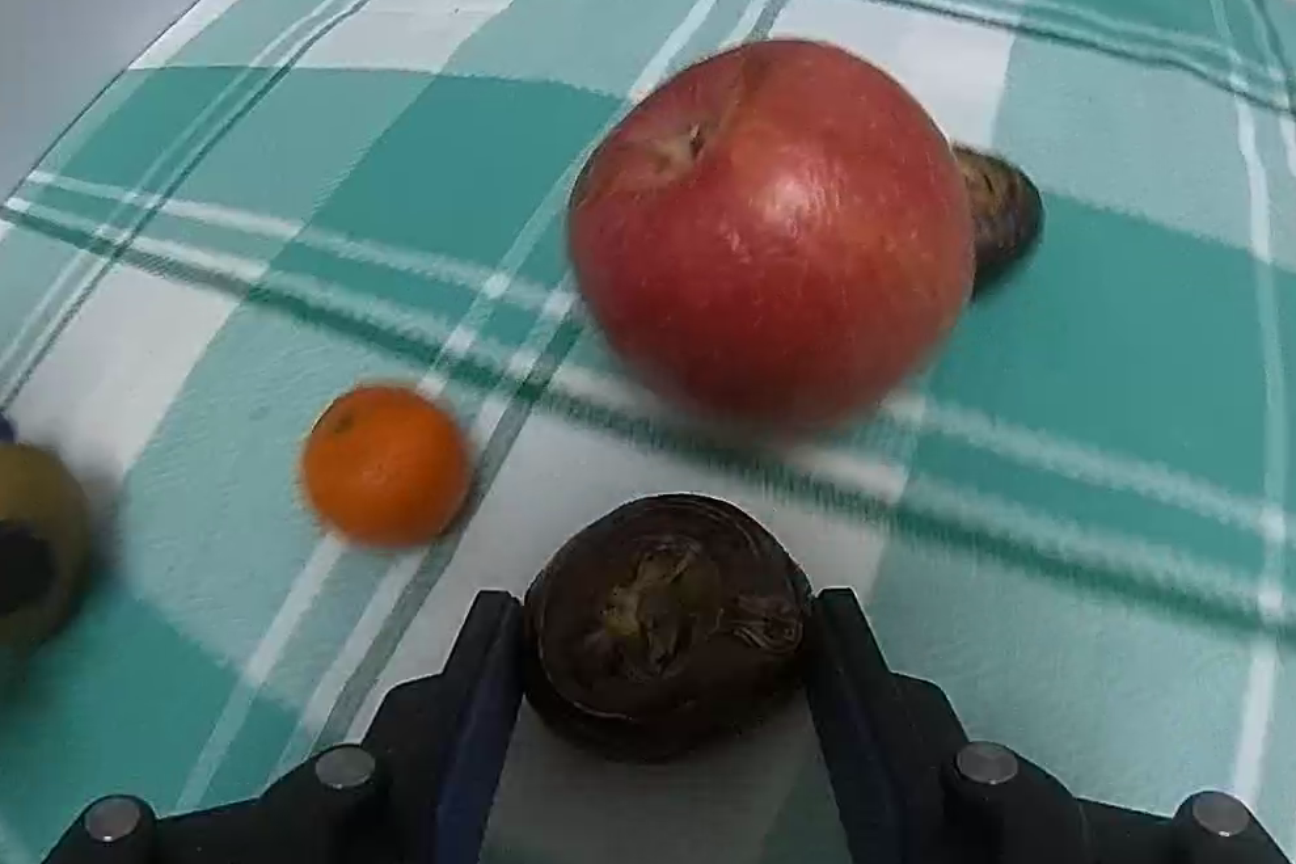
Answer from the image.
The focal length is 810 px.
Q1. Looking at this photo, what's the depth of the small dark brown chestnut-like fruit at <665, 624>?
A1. Approx. 0.107 m

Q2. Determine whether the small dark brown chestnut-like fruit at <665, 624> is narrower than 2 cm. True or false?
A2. False

